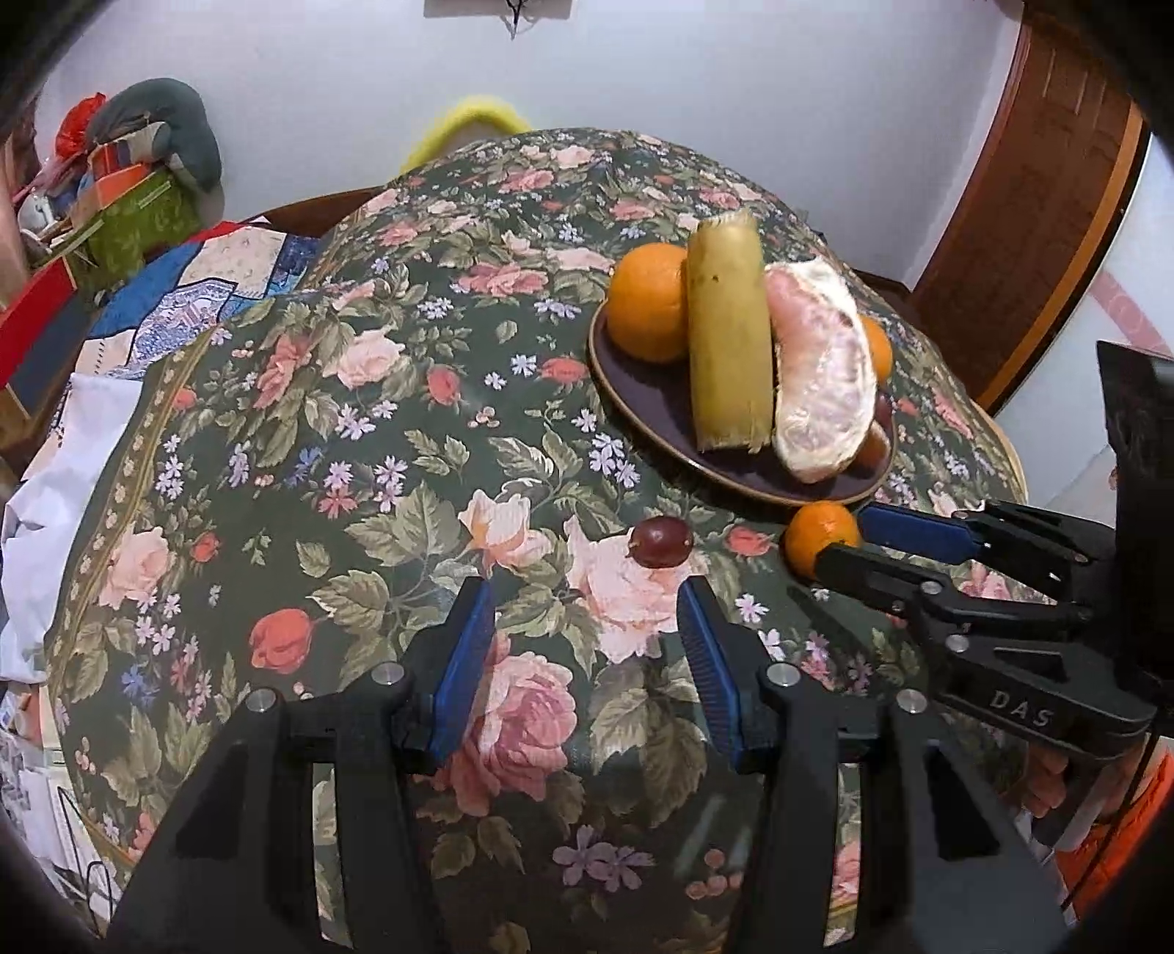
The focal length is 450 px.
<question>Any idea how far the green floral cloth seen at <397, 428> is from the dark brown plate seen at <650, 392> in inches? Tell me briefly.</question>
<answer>roughly 5 inches</answer>
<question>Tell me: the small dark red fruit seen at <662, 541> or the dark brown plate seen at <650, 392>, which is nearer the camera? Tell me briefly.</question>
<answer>The small dark red fruit sits closer.</answer>
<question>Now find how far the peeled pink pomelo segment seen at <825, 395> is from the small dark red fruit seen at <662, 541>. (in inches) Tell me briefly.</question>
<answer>Approximately 4 inches.</answer>
